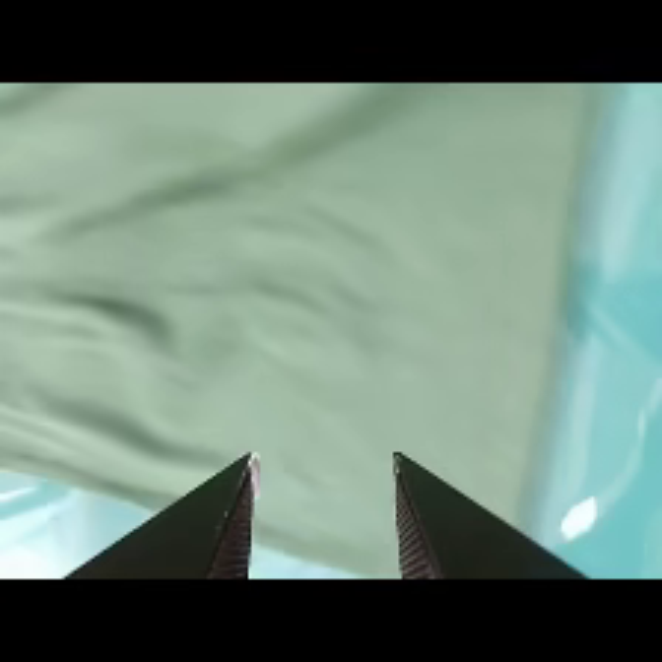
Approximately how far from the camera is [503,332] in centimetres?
30.6

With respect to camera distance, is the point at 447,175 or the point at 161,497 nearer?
the point at 447,175

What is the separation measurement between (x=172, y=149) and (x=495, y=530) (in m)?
0.284

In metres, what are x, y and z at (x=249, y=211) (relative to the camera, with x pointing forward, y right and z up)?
(0.341, -0.019, 0.079)

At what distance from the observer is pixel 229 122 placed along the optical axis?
0.332 meters

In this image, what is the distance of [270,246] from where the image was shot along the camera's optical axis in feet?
1.124

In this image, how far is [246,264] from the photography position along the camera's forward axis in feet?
1.151

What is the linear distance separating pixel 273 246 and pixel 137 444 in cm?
15.4

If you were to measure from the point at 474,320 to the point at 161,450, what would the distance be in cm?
20.1

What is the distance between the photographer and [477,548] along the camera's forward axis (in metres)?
0.113

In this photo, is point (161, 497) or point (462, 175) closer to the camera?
point (462, 175)

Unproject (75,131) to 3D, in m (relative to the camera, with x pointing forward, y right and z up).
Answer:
(0.365, -0.114, 0.127)

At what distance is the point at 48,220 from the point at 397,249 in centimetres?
20.1

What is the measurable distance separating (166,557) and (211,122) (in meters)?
0.272

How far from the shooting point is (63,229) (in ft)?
1.257

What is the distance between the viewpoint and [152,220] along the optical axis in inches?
14.29

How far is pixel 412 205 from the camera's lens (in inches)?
12.14

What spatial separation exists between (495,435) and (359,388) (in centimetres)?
6.9

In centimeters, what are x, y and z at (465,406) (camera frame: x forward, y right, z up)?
(31.9, 8.4, -1.8)

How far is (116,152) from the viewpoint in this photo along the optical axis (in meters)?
0.360
